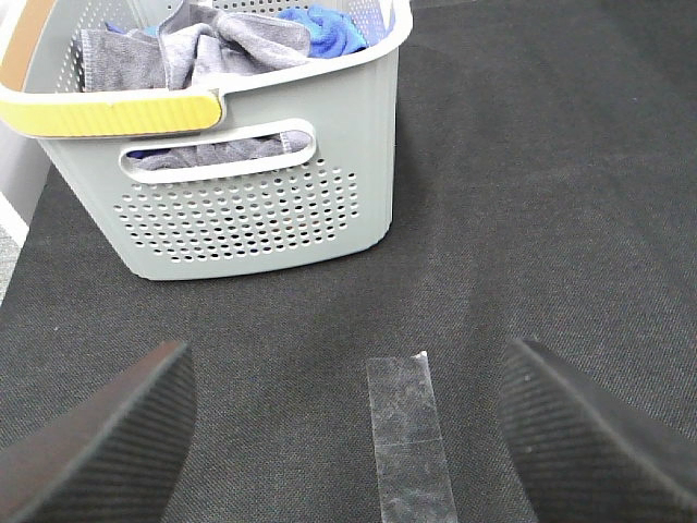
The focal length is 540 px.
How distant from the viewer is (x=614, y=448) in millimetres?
77

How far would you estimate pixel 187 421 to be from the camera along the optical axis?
115 millimetres

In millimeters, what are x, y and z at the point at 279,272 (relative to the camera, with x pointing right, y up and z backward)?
(-55, -29, -443)

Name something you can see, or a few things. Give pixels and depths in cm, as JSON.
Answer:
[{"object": "grey-purple towel", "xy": [208, 49], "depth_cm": 47.0}, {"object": "grey perforated basket", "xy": [273, 208], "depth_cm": 38.3}, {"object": "yellow handle", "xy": [110, 109], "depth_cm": 29.9}, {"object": "bright blue cloth", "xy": [328, 26], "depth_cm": 54.0}]

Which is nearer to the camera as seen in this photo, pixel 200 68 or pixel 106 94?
pixel 106 94

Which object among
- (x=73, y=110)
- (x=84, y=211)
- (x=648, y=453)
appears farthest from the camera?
(x=84, y=211)

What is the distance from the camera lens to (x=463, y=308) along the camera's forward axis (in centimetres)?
40.8

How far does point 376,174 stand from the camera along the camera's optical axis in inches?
15.37

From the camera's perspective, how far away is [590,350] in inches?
14.91

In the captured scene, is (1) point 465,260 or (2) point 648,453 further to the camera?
(1) point 465,260

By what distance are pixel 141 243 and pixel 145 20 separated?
32.6cm

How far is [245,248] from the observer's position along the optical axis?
41.2cm

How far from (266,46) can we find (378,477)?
1.105 ft

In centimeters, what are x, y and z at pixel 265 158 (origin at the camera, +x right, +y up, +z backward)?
(-5.2, 5.0, -34.2)

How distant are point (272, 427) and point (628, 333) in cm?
25.7

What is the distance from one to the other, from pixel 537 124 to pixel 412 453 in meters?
0.348

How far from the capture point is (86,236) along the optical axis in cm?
48.4

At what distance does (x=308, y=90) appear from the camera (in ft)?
1.021
